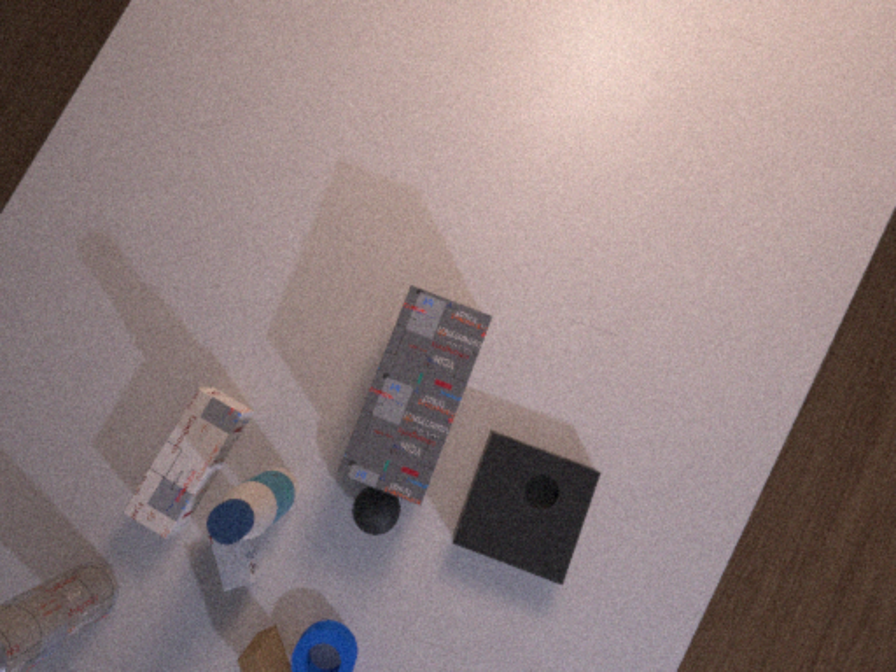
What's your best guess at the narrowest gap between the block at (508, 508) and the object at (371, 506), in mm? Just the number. 52
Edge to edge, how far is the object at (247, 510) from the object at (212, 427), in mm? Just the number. 35
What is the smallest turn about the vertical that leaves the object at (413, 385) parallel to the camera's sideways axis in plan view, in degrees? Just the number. 69
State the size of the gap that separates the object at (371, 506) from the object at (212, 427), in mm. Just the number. 124
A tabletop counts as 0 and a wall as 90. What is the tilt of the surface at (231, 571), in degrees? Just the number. 0
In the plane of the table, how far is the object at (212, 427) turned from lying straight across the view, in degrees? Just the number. 60
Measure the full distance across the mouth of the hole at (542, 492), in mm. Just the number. 31
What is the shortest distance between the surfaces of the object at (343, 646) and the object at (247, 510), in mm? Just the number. 103
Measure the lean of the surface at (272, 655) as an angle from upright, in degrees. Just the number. 0
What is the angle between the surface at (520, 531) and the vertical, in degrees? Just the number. 90
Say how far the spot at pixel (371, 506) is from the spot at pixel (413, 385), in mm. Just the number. 111
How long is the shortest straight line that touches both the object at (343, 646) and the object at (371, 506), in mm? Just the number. 90
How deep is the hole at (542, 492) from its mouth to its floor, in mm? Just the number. 15
